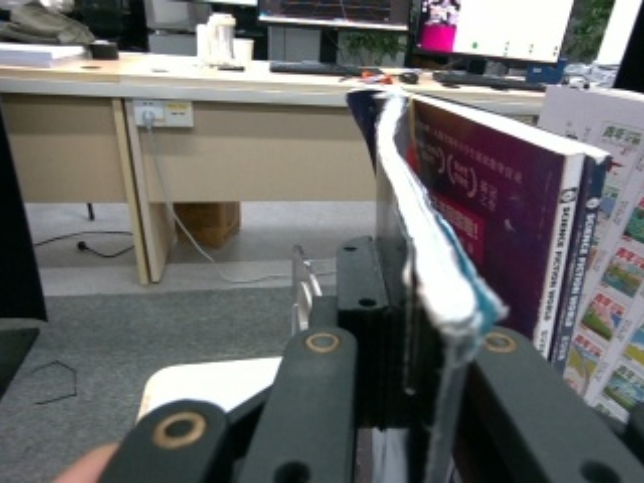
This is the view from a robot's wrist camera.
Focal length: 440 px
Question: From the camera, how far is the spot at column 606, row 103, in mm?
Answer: around 255 millimetres

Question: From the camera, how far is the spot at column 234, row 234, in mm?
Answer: around 2028 millimetres

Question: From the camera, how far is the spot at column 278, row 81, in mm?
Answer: around 1407 millimetres

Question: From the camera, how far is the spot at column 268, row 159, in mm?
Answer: around 1478 millimetres

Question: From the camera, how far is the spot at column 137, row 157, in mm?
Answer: around 1406 millimetres

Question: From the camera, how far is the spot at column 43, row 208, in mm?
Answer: around 2135 millimetres

